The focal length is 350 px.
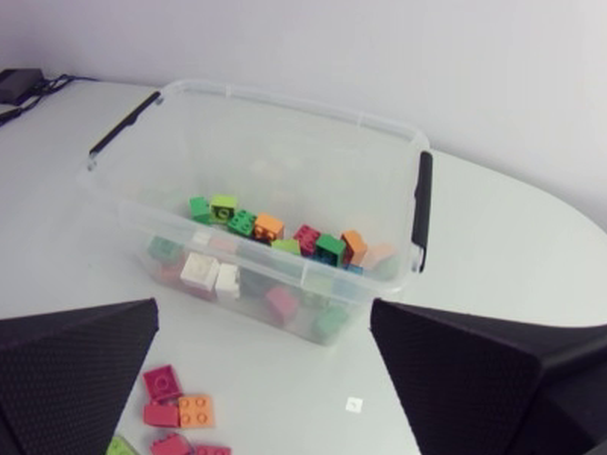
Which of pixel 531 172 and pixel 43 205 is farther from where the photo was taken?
pixel 531 172

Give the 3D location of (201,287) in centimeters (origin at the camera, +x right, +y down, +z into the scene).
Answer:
(-10.4, 6.2, 33.8)

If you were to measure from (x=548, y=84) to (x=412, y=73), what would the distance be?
24.4cm

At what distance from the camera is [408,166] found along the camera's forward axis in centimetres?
31.4

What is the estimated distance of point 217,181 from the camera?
0.423 metres

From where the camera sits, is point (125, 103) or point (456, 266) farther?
point (125, 103)

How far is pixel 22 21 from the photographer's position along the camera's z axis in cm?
59.1

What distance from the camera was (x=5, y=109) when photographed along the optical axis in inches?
24.90

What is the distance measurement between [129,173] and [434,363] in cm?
32.1

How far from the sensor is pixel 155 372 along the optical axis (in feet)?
0.983

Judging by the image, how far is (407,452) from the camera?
0.286 m

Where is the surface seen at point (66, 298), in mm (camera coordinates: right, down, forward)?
(-296, 92, 354)

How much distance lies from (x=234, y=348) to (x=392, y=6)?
0.518 m

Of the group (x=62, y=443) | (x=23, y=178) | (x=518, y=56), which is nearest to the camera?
(x=62, y=443)

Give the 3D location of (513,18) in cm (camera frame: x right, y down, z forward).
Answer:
(32.7, -30.6, 37.8)

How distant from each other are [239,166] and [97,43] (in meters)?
0.581

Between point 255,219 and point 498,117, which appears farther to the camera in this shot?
point 498,117

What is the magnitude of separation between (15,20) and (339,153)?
101.9 centimetres

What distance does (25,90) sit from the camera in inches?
25.37

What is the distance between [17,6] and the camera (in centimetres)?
55.1

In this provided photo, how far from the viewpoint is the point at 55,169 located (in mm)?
495

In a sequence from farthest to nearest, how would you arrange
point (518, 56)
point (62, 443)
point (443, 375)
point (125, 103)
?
point (125, 103) → point (518, 56) → point (443, 375) → point (62, 443)

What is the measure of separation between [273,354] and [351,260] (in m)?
0.139
